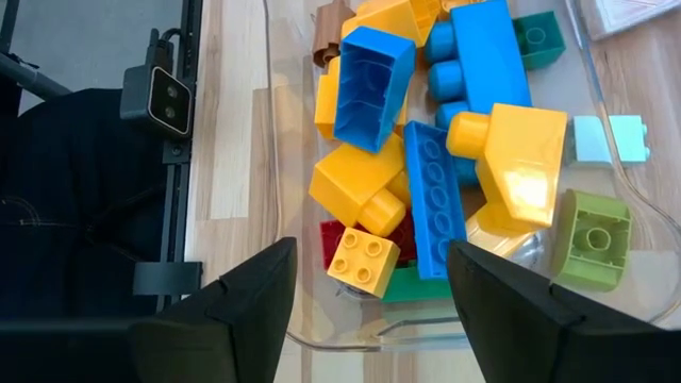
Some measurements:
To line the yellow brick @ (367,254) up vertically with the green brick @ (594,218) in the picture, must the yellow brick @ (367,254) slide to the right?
Yes
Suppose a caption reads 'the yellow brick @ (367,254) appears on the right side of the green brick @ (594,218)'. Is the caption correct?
No
